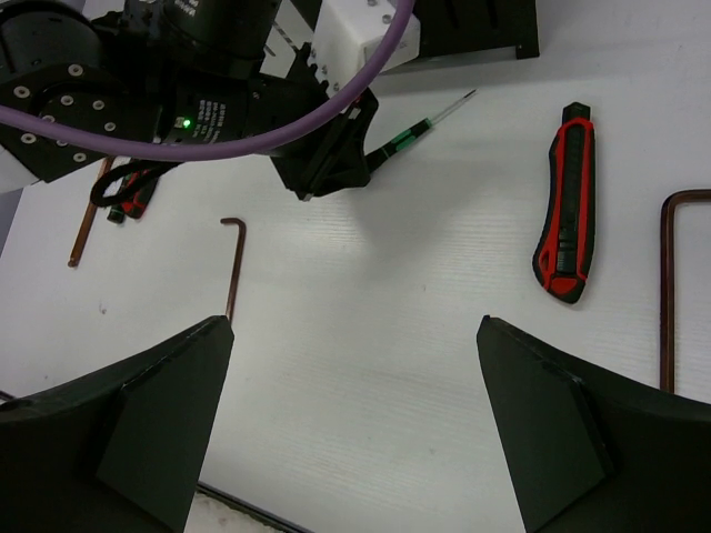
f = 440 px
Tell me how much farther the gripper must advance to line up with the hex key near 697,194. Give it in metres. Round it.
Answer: Approx. 0.15m.
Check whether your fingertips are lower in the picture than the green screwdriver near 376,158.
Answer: Yes.
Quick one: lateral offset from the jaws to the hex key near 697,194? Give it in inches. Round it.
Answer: 9in right.
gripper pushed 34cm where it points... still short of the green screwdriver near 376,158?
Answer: No.
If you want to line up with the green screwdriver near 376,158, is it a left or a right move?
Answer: Right.
